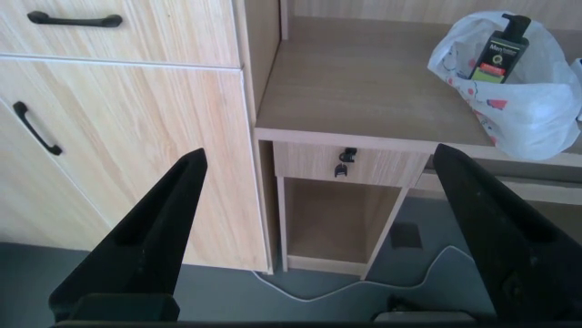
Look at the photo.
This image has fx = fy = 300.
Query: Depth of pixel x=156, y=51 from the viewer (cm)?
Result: Its depth is about 40.0 centimeters.
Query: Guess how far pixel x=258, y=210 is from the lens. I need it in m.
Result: Roughly 0.671 meters.
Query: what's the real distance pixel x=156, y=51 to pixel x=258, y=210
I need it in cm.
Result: 38.6 centimeters or so.
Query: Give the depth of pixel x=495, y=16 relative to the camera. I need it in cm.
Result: About 55.4 centimeters.
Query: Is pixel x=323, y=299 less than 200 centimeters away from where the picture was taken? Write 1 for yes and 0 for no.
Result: 1
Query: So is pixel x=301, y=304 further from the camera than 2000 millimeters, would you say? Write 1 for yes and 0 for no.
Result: 0
